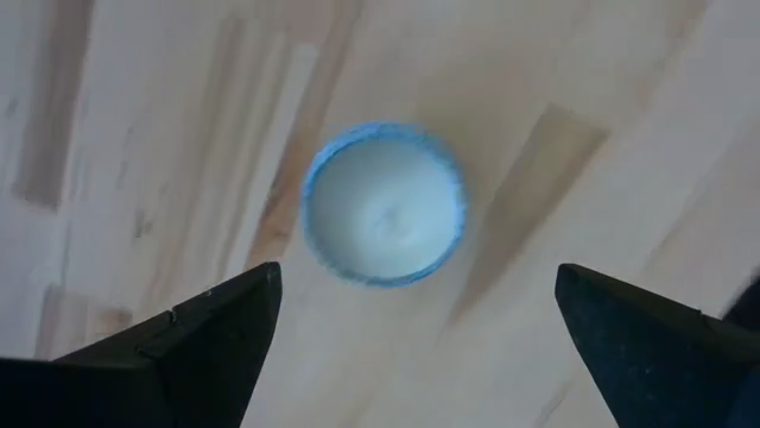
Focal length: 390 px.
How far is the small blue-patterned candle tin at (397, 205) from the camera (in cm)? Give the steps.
Physical size ~ 6.5 cm
Endpoints: (301, 205), (466, 205)
Size in pixels = 466 - 301 = 165 px
Depth = focal length * physical size / size in pixels = 390 * 6.5 / 165 = 15.4 cm
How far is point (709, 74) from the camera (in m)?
0.166
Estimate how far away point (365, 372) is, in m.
0.219
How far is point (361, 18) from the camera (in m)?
0.158
